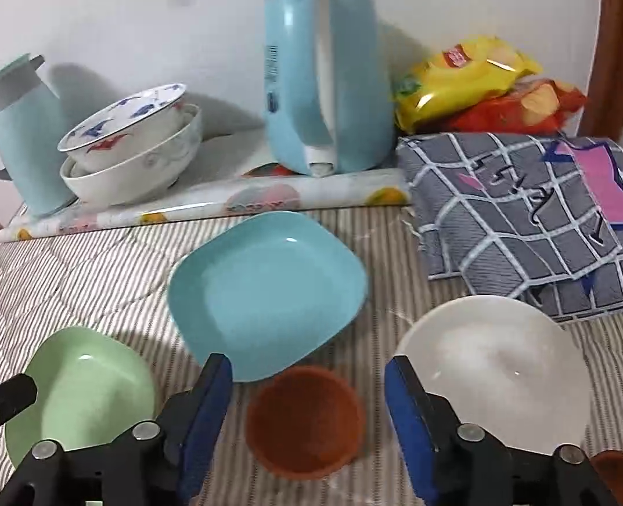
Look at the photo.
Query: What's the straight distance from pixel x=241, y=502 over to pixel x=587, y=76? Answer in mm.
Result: 672 millimetres.
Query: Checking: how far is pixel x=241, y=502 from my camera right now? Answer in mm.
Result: 182 millimetres.
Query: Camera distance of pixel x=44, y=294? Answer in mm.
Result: 330 millimetres.
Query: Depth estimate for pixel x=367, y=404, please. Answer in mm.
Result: 221 millimetres.
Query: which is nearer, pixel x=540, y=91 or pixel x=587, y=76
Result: Pixel x=540, y=91.
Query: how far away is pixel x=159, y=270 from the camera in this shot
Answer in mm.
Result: 327 millimetres.
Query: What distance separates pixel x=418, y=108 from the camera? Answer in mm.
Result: 358 millimetres.
